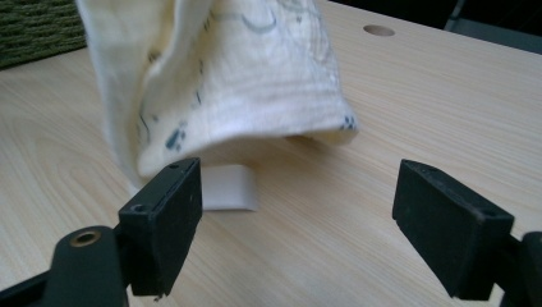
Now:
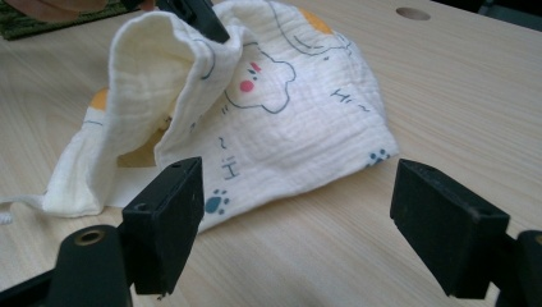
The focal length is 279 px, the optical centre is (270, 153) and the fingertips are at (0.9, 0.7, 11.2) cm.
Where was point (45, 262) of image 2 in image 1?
[35, 268]
